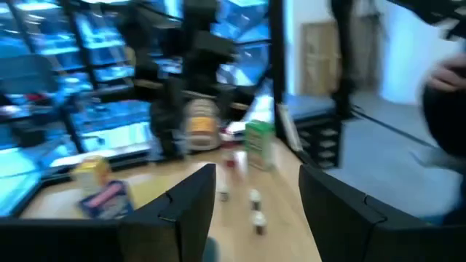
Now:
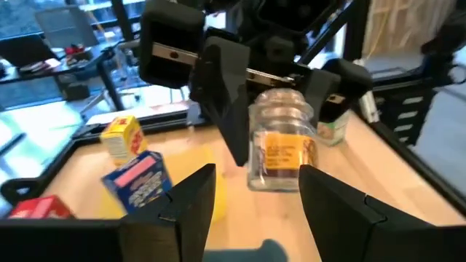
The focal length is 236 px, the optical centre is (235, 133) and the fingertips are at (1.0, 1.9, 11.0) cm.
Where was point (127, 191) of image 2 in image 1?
[99, 210]
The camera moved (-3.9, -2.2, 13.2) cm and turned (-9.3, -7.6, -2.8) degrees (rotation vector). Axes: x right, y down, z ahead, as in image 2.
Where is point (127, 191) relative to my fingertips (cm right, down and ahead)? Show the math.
Same point in image 1: (99, 210)
Lens distortion: small
With the camera's turn undone = (99, 210) rotated by (9.3, 7.6, 2.8) degrees = (139, 161)
Parallax in y = 161 − 191 = -30 px
Pixels from centre = 161 − 133 = 28 px
Depth = (focal length × move down − pixels from centre × move ahead) ÷ parallax = (236 × (-2.2) − 28 × 13.2) ÷ (-30) = (-519.2 − 369.6) ÷ (-30) = -888.8 ÷ (-30) = 29.6 cm
Right of the camera = (x − centre x) × depth ÷ focal length = (127 − 235) × 29.6 ÷ 236 = -13.5 cm
Down from the camera = (y − centre y) × depth ÷ focal length = (191 − 133) × 29.6 ÷ 236 = 7.3 cm
From the fingertips = (right, down, depth) − fingertips = (-13.5, 7.3, 29.6) − (1.0, 1.9, 11.0) = (-14.5, 5.4, 18.6) cm
Between the fingers? no
